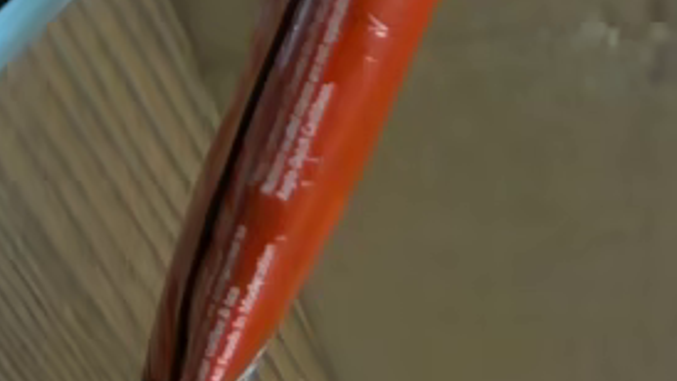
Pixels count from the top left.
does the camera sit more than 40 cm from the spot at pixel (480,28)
No.
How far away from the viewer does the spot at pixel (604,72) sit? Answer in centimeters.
19.4
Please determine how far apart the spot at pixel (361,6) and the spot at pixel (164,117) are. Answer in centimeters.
16.1
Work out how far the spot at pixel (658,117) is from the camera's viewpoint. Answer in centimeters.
19.6
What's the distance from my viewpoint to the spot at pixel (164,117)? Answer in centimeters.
22.3
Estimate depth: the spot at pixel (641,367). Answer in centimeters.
24.5
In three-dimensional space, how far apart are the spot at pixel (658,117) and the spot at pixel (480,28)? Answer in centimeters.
4.4
